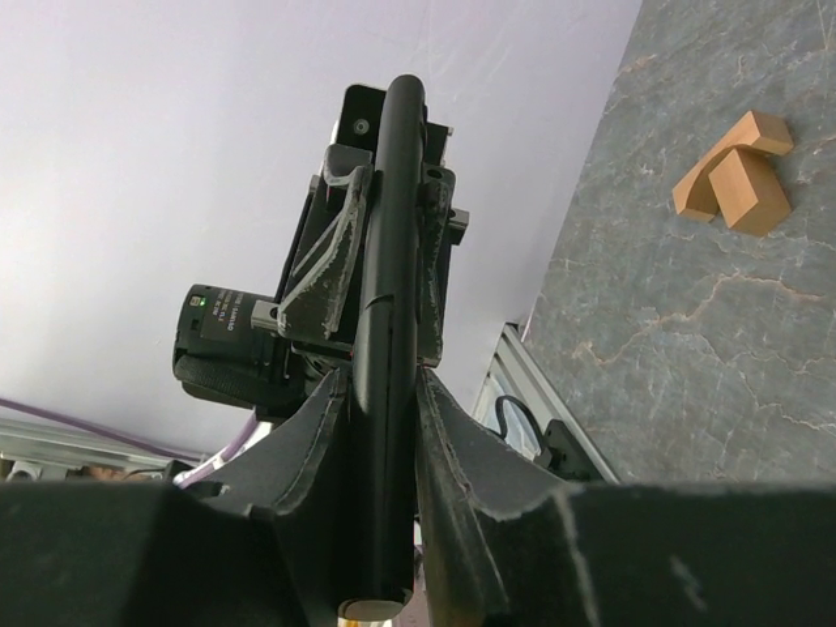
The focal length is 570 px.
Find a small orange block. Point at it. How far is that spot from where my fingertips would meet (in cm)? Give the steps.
Where the fingertips would meet: at (381, 380), depth ≈ 14.9 cm
Small orange block: at (749, 192), depth ≈ 33.6 cm
Forward = object depth - fingertip depth = 33.6 - 14.9 = 18.7 cm
Right of the fingertips ≈ 21.9 cm
Down from the fingertips ≈ -9.0 cm
Distance = sqrt(forward^2 + right^2 + down^2) = sqrt(18.7^2 + 21.9^2 + (-9.0)^2) = 30.2 cm
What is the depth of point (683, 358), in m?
0.40
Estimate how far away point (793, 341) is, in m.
0.31
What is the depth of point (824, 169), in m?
0.32
